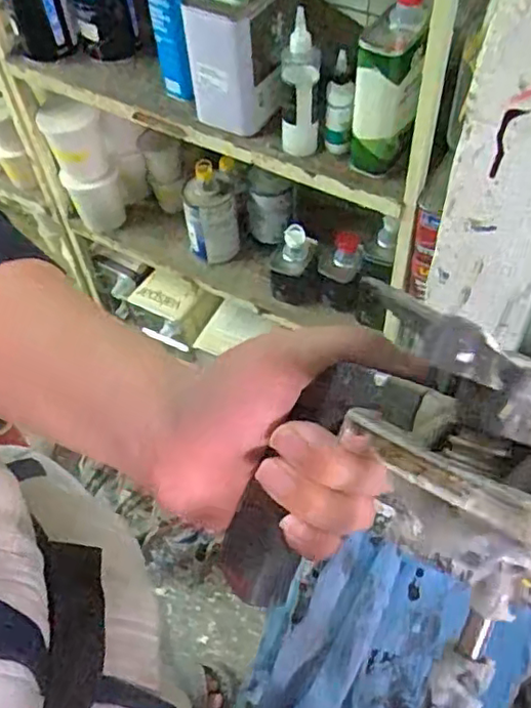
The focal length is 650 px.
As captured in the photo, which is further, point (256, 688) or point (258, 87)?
point (258, 87)

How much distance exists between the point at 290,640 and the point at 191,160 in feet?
2.94

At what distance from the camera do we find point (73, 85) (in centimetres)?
97.0

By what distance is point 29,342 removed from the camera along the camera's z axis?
1.108 ft

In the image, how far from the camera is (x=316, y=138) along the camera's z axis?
0.89m

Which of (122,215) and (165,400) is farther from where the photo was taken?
(122,215)

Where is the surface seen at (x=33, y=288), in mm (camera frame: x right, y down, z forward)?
(-122, -34, 347)

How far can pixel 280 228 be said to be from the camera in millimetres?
1216

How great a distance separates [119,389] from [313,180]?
666 millimetres

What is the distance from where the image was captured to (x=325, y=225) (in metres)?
1.16

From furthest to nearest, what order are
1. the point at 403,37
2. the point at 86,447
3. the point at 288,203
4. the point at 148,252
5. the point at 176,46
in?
1. the point at 148,252
2. the point at 288,203
3. the point at 176,46
4. the point at 403,37
5. the point at 86,447

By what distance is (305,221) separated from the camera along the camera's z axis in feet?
3.84

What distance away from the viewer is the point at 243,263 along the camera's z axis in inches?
49.42

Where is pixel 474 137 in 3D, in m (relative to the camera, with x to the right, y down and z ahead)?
(0.114, -0.117, 0.360)

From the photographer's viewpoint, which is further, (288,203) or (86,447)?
(288,203)

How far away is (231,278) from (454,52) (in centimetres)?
60.4

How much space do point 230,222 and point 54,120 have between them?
0.33 m

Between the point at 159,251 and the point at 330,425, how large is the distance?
1068 millimetres

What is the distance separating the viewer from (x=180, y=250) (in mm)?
1288

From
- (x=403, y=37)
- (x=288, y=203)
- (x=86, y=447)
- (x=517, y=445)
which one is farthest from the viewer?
(x=288, y=203)

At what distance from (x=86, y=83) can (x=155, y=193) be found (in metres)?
0.34

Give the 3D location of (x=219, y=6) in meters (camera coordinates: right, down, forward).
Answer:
(-0.053, -0.402, 0.786)

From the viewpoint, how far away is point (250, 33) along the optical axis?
78.2 centimetres
